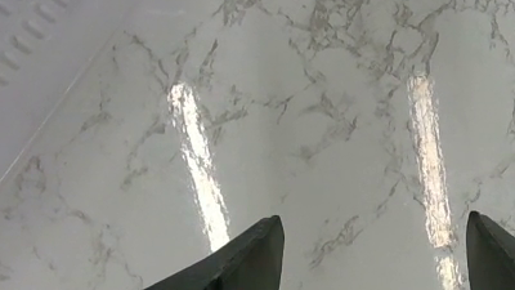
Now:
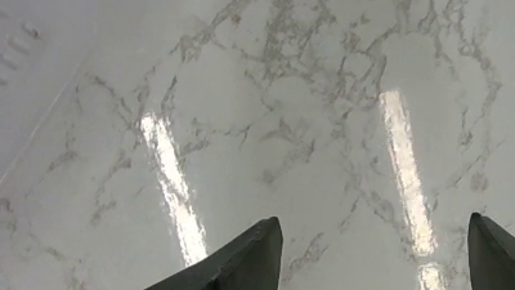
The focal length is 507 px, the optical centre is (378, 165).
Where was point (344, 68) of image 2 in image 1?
[393, 43]
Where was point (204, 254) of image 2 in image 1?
[234, 229]
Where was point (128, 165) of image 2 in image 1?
[162, 131]
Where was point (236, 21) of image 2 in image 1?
out of view
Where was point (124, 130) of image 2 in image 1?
[160, 94]
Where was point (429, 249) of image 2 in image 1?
hidden
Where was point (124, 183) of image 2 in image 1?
[157, 149]
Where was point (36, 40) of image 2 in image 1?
out of view
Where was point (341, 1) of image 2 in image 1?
out of view
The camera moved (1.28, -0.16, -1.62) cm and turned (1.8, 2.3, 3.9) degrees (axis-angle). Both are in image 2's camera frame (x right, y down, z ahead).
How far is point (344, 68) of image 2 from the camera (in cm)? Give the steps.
Same point in image 1: (393, 43)
Lens distortion: small
Without the rotation = (393, 43) rotated by (-1.8, -2.3, -3.9) degrees = (365, 60)
Parallax in x = 365 - 344 = 21 px
Pixels from centre = 365 - 378 = -13 px
Depth = (focal length · move right - pixels from centre · move ahead) / parallax = (507 · 1.28 - (-13) · (-1.62)) / 21 = (648.96 - 21.06) / 21 = 627.9 / 21 = 29.9 cm
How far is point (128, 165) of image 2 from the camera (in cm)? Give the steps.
Same point in image 1: (162, 131)
Lens distortion: small
Without the rotation = (162, 131) rotated by (-1.8, -2.3, -3.9) degrees = (136, 162)
Parallax in x = 136 - 128 = 8 px, too small to triangulate
Estimated depth ≈ 27.5 cm
